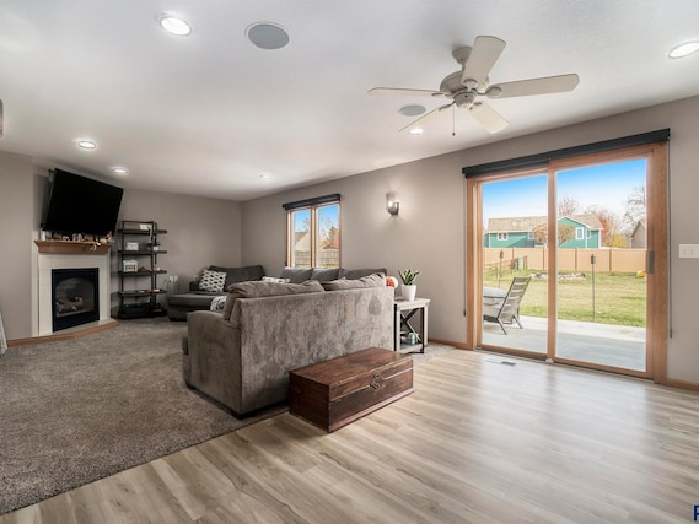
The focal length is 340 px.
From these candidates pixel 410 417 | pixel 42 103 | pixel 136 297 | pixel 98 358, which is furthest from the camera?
pixel 136 297

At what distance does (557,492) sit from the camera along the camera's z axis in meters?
1.66

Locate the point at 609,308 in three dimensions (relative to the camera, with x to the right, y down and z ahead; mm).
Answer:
(2765, 495, 3584)

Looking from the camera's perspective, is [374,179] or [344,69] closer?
[344,69]

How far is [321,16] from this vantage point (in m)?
1.97

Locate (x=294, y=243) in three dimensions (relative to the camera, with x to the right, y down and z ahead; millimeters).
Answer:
(-1130, -378, 7055)

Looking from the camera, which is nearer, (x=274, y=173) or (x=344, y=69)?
(x=344, y=69)

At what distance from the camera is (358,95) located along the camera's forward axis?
2.91 m

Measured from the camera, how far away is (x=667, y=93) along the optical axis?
2.89 meters

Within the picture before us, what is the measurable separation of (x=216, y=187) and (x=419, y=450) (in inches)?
238

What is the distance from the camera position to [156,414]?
8.30ft

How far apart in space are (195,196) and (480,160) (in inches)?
237

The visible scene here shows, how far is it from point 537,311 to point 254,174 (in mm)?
4618

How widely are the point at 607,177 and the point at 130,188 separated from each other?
758 centimetres

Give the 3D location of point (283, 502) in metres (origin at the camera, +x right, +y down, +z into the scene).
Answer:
(-0.31, 1.14, 1.62)

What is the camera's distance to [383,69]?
252 centimetres

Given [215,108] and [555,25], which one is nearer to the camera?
[555,25]

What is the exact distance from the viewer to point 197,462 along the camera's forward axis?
1.95 meters

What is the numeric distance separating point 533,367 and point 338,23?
3.59 meters

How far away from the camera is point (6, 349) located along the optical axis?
14.5 ft

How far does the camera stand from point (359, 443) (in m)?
2.14

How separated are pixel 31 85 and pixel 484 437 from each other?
4.33m

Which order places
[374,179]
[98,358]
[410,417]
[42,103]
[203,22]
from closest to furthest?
[203,22] < [410,417] < [42,103] < [98,358] < [374,179]
